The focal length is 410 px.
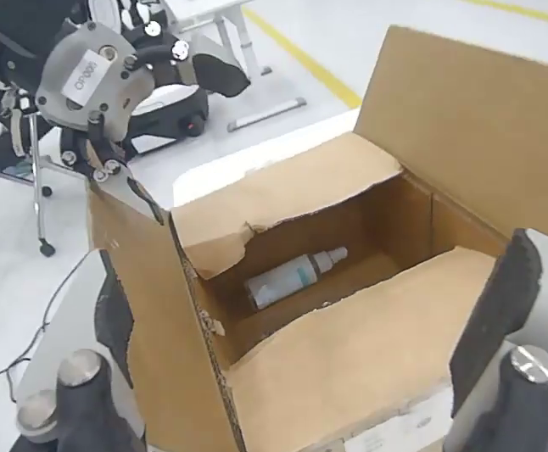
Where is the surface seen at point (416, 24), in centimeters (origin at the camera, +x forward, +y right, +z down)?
(286.1, 100.3, -144.6)

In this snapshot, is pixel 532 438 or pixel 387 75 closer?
pixel 532 438

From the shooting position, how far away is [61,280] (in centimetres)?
168.2

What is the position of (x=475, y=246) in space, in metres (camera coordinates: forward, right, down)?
(0.336, 0.170, 0.018)

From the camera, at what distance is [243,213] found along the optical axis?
1.357ft

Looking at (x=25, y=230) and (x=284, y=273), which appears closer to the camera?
(x=284, y=273)

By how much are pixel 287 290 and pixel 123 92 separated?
0.290 meters

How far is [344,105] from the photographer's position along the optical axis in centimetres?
220.2

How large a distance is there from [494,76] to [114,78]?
0.286 metres

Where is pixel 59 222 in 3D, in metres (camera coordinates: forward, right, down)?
(2.037, -1.043, -0.011)

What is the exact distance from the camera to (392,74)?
42.6 centimetres

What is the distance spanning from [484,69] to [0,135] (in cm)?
197.1

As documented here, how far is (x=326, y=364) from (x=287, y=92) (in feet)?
8.034

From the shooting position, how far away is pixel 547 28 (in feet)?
7.418

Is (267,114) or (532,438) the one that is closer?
(532,438)

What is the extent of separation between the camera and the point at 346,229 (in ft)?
1.662

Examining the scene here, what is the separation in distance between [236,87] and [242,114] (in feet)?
7.315

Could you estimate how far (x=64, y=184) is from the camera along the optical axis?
233.3 centimetres

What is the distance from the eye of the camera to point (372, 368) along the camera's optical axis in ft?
0.854

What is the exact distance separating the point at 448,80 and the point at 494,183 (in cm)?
10.7

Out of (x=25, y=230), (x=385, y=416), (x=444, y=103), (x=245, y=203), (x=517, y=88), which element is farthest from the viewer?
(x=25, y=230)

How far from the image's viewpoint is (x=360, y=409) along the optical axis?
241 mm

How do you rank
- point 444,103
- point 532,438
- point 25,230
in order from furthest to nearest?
point 25,230, point 444,103, point 532,438
